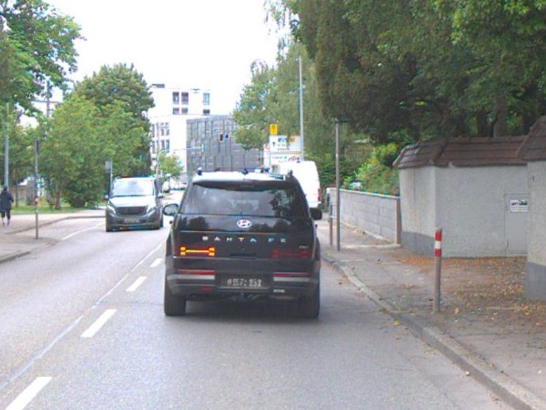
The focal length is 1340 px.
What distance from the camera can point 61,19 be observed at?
59.2 meters

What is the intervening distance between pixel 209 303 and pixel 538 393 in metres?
6.79

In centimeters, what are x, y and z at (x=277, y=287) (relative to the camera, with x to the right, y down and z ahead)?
(5, 89, 1524)

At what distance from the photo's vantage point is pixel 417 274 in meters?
23.1

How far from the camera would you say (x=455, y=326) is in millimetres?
14187

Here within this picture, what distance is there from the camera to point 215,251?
1525 cm

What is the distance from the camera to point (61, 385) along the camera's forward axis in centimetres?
1058

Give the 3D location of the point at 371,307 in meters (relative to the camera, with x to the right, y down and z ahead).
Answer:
(1.32, 1.30, 17.96)

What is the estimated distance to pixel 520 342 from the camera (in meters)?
12.6

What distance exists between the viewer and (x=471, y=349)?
12.4 meters

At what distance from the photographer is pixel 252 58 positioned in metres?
79.4

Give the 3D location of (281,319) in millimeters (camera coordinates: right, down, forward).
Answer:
(97, 1328, 16376)

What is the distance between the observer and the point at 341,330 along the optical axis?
15028 millimetres

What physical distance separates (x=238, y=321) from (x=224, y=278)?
4.04ft
